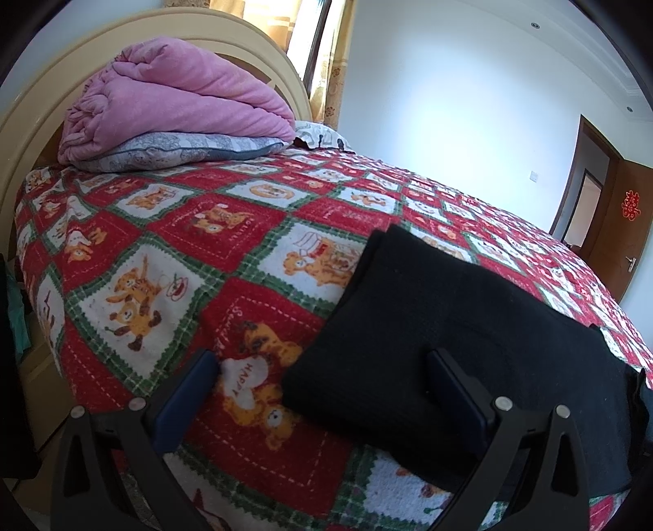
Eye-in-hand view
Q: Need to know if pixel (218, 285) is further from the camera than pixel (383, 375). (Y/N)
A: Y
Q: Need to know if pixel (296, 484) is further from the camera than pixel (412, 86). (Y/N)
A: N
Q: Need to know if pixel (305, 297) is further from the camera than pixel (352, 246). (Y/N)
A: N
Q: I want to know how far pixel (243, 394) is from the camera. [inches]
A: 3.8 in
